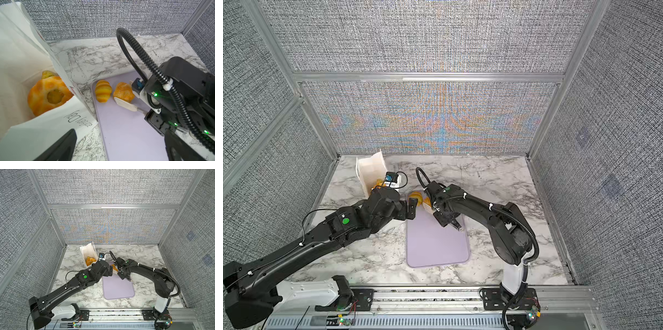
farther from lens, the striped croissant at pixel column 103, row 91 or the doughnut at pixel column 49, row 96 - The striped croissant.
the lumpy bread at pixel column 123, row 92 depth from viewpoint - 335 mm.
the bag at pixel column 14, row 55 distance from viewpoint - 235 mm.
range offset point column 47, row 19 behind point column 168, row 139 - 411 mm.
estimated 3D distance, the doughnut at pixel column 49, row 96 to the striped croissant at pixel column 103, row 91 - 163 mm.
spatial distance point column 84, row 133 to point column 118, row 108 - 144 mm.
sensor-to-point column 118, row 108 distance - 356 mm.
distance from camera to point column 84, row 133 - 304 mm.
